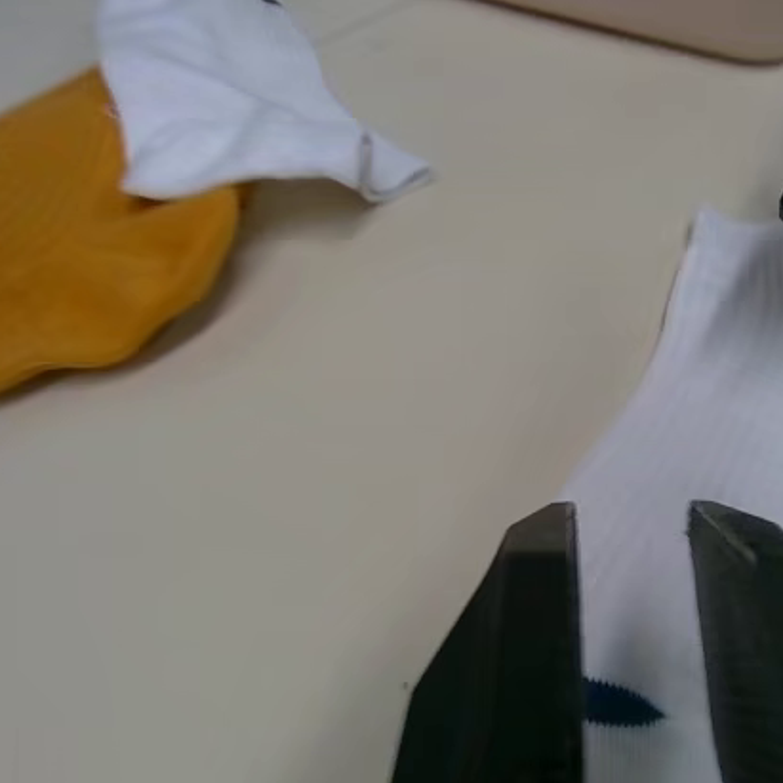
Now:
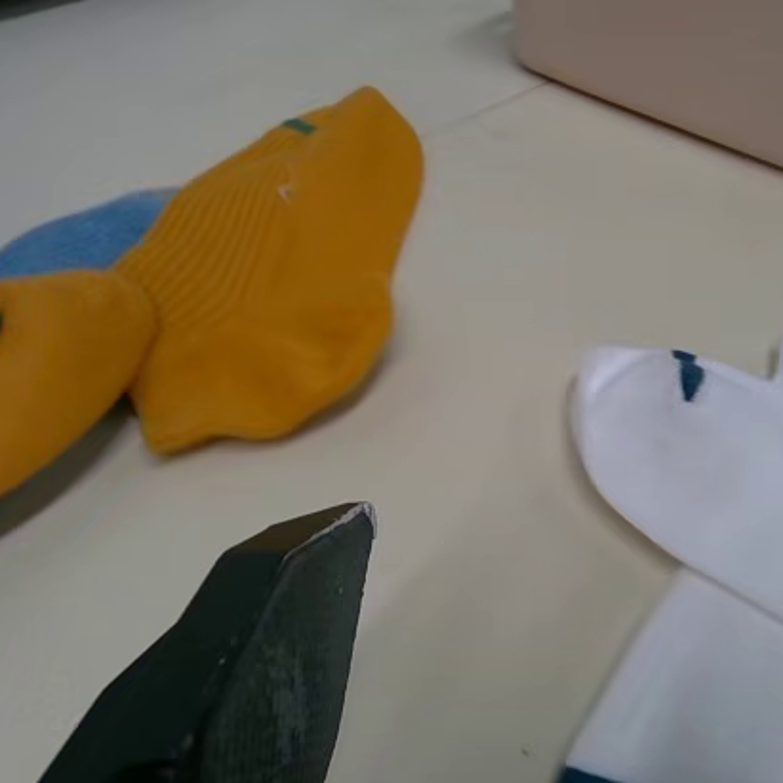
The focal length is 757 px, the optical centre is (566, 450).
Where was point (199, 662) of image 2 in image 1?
on the gripper
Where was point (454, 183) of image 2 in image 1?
[328, 97]
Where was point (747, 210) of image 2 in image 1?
[654, 93]
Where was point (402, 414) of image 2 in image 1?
[268, 330]
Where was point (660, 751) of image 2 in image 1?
hidden
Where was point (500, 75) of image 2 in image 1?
out of view
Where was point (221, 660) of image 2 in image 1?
on the gripper
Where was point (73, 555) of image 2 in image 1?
out of view
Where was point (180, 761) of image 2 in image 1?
on the gripper
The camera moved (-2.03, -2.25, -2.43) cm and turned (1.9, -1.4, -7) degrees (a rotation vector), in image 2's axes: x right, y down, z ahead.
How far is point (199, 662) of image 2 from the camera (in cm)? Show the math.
Same point in image 1: it moves with the camera, so can't triangulate
Depth by eye ≈ 6.2 cm
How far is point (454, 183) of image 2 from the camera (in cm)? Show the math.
Same point in image 1: (328, 97)
Lens distortion: small
With the camera's turn undone = (328, 97) rotated by (-1.9, 1.4, 7) degrees = (394, 105)
Shift in y = 105 - 183 = -78 px
Pixels from centre = 105 - 450 = -345 px
Depth = (focal length × move down - pixels from centre × move ahead) / shift = (757 × (-2.25) - (-345) × (-2.43)) / (-78) = (-1703.25 - 838.35) / (-78) = -2541.6 / (-78) = 32.6 cm
